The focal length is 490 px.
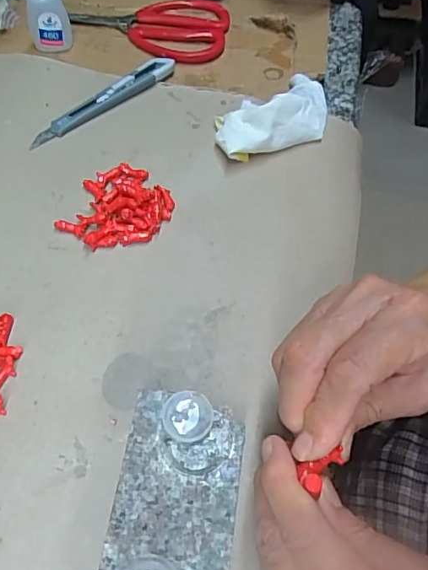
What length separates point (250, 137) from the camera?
36.0 centimetres

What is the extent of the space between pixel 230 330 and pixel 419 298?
126 millimetres

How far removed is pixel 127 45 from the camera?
44.4cm

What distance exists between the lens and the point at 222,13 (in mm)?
461

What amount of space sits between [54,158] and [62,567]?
27.5 centimetres

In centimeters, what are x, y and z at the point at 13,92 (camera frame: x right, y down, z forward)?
(-17.1, -16.3, 40.1)

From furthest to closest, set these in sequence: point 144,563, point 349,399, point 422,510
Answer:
1. point 422,510
2. point 144,563
3. point 349,399

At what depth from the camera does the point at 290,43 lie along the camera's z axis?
45.4cm

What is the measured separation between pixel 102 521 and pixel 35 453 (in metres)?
0.053

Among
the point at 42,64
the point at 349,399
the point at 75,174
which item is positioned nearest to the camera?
the point at 349,399

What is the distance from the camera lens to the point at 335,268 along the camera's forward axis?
13.39 inches

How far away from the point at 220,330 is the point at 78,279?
10.1 centimetres

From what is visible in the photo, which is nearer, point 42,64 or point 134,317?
point 134,317

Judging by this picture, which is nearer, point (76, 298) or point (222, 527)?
point (222, 527)

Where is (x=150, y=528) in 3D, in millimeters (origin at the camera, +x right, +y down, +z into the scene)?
(-31, 118, 232)

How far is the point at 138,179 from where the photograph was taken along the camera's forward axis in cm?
35.8

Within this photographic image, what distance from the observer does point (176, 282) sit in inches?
12.67

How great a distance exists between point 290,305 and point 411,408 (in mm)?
109

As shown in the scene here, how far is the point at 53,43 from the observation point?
428mm

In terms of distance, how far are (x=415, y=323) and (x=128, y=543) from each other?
0.166 m

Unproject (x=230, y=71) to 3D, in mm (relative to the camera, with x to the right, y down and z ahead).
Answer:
(13, -189, 431)

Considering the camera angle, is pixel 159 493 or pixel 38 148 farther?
pixel 38 148

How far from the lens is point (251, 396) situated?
28.8 centimetres
